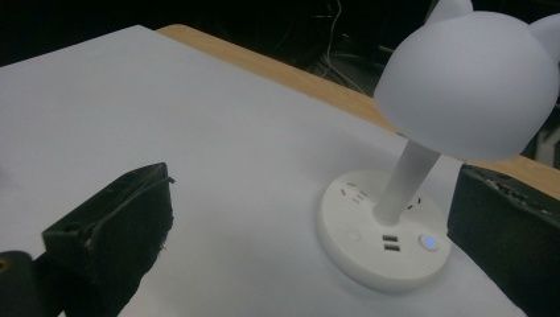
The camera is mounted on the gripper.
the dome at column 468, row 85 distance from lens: 137 millimetres
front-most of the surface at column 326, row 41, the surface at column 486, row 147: The surface at column 486, row 147
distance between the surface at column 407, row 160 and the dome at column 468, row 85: 78 millimetres
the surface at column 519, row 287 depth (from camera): 67 millimetres
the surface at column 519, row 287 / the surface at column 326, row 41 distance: 2064 millimetres
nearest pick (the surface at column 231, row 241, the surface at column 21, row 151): The surface at column 231, row 241
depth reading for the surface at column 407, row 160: 206 millimetres
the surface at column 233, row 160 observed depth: 332 millimetres
